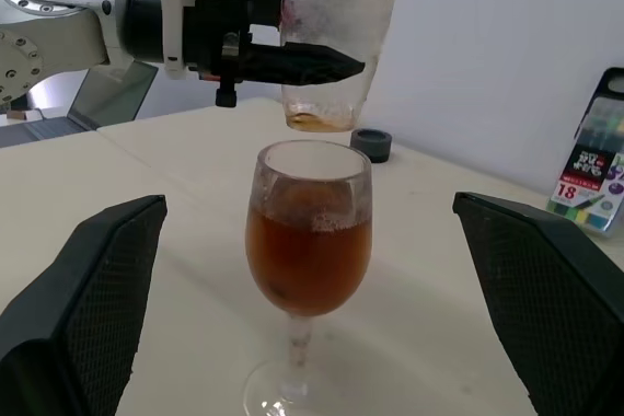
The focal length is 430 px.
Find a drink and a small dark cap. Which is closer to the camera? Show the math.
Drink: pixel (309, 254), depth ≈ 20.9 cm
Small dark cap: pixel (369, 142), depth ≈ 63.5 cm
Comparison: 20.9 < 63.5
Closer: drink
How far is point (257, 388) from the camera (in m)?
0.28
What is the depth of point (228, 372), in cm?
28.9
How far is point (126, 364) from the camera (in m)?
0.08
